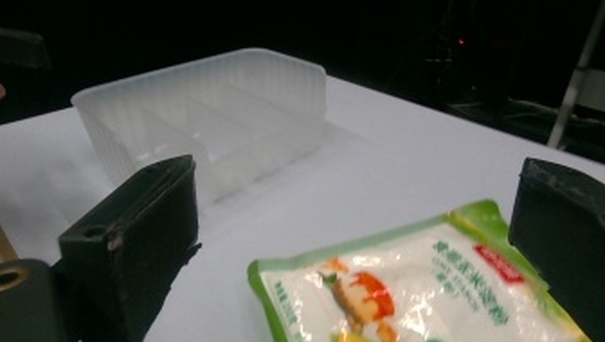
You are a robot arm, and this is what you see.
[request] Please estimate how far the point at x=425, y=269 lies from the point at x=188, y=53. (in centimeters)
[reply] 118.1 centimeters or so.
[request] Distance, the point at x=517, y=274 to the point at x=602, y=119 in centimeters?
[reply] 215.1 centimeters
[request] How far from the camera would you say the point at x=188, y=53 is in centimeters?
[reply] Roughly 126.2 centimeters from the viewpoint.
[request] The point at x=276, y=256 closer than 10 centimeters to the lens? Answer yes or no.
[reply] No
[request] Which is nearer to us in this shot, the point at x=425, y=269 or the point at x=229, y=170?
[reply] The point at x=425, y=269 is nearer.
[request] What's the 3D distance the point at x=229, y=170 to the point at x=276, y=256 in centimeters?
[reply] Close to 9.7 centimeters.
